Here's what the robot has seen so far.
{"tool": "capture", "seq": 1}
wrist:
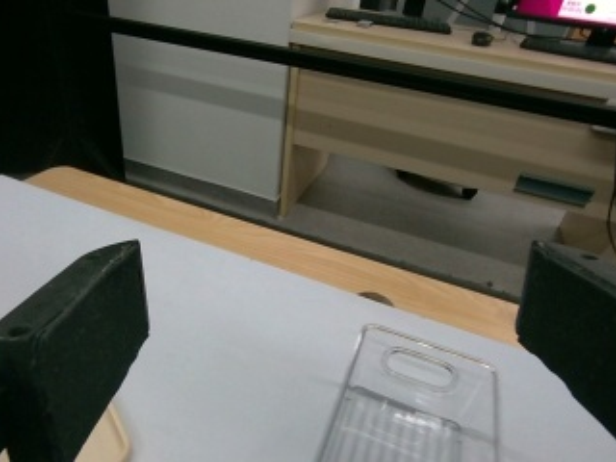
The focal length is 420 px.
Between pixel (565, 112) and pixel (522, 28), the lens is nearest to pixel (565, 112).
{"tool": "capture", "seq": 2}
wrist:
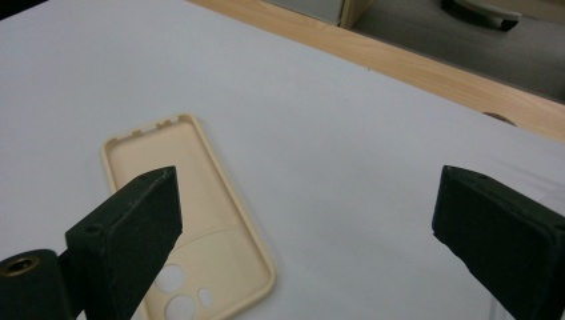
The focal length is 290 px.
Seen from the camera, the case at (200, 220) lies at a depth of 0.2 m.
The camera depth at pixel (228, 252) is 0.2 m.
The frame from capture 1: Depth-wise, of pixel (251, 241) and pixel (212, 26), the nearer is pixel (251, 241).
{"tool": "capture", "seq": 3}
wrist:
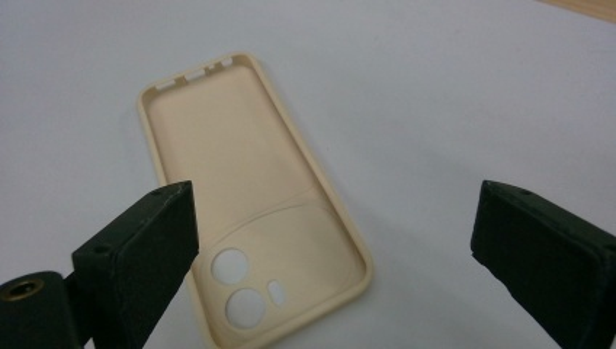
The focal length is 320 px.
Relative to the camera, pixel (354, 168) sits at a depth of 0.2 m.
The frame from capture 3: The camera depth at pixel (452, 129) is 0.2 m.
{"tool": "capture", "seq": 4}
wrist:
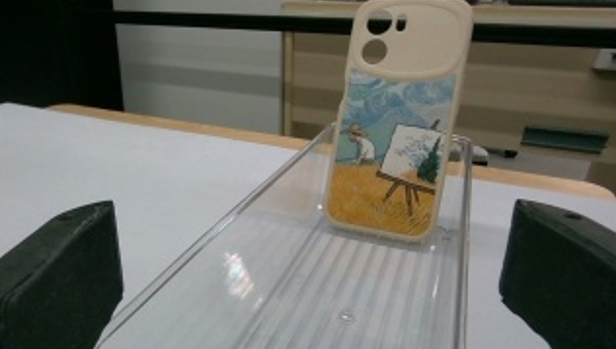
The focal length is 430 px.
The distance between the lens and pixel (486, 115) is 1.4 m.
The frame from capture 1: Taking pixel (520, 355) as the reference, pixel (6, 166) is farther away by 1.0 m.
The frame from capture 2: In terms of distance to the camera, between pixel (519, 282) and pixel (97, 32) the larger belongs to pixel (97, 32).
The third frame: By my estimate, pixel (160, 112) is 0.2 m from the camera.
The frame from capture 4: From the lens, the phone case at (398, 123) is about 0.3 m away.
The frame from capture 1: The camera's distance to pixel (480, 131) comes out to 1.3 m.
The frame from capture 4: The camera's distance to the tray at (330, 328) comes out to 0.2 m.
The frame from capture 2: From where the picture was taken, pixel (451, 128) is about 0.3 m away.
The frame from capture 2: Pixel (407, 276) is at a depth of 0.2 m.
